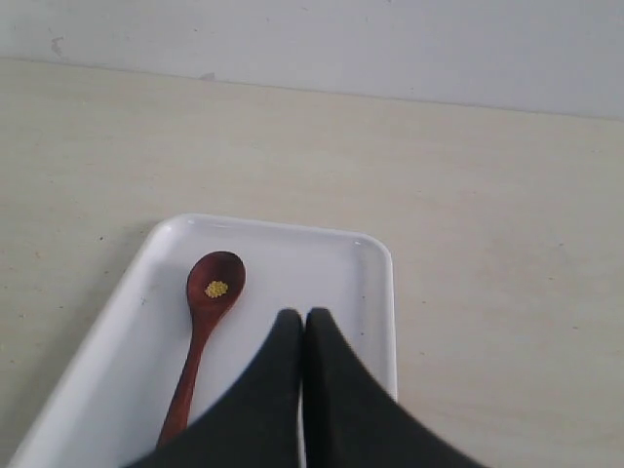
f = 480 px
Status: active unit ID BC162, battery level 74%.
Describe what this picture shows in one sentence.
A dark reddish-brown spoon with a small yellow mark lies in a white tray on a pale wooden table, with a black gripper in the foreground.
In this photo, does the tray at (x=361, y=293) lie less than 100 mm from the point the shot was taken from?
No
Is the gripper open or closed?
The gripper is closed.
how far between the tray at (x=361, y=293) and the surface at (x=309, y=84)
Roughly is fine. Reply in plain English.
Close to 390 mm.
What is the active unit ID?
It is BC162.
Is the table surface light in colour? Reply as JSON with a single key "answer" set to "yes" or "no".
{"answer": "yes"}
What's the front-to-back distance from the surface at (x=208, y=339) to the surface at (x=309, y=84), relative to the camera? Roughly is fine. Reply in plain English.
Close to 347 mm.
